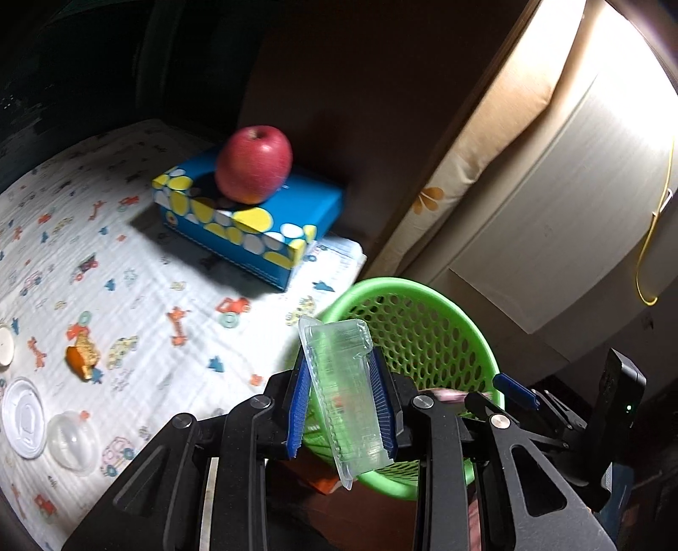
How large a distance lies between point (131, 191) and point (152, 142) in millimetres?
218

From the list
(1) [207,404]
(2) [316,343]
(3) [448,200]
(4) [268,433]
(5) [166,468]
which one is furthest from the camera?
(3) [448,200]

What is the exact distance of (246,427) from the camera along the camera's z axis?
0.06 m

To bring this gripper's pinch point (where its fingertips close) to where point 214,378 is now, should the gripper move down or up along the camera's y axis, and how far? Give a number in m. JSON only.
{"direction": "down", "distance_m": 0.056}

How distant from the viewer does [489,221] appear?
51.8 centimetres

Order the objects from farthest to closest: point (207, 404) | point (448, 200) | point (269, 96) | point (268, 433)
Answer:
point (448, 200) → point (269, 96) → point (207, 404) → point (268, 433)

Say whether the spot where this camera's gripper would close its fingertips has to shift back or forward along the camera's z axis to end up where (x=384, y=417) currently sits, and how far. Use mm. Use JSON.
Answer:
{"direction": "back", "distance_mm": 50}

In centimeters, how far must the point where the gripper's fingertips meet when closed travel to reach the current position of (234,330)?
18.1

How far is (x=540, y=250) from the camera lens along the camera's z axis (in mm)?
485

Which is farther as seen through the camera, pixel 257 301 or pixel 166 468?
pixel 257 301

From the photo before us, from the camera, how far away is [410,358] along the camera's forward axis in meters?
0.42

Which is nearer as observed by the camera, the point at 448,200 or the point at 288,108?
the point at 288,108

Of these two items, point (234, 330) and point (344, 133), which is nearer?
point (234, 330)

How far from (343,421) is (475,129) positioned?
2.050 feet

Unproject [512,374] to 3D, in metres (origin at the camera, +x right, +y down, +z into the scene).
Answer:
(0.662, 0.324, 0.790)

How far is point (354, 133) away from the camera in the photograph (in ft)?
1.00

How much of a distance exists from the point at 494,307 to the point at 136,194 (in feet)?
2.90

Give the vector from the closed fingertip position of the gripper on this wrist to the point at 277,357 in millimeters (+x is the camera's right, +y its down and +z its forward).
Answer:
(-65, 39, 138)

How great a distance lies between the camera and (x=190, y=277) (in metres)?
0.29

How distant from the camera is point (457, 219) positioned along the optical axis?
0.71m

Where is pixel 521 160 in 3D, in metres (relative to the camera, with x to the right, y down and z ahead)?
(0.427, -0.299, 0.444)

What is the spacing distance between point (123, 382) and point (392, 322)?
1.205 feet

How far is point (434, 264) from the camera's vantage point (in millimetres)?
737

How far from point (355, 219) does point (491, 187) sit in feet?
1.44

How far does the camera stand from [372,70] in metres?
0.24

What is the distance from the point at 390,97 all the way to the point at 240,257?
0.28m

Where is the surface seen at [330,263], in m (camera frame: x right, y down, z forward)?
(-0.011, -0.036, 0.376)
